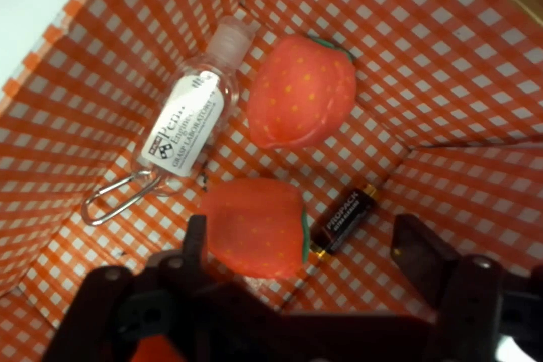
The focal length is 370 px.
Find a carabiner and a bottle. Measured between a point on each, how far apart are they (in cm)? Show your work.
Carabiner: at (92, 221), depth ≈ 20.4 cm
Bottle: at (175, 144), depth ≈ 19.5 cm
Gap in the image plane ≈ 6.3 cm
Depth gap = 20.4 − 19.5 = 0.9 cm
Distance = √(gap in the image plane² + depth gap²) = √(6.3² + 0.9²) = 6.4 cm
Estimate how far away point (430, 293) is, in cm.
9.5
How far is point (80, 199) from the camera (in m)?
0.208
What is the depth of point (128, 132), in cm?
20.0
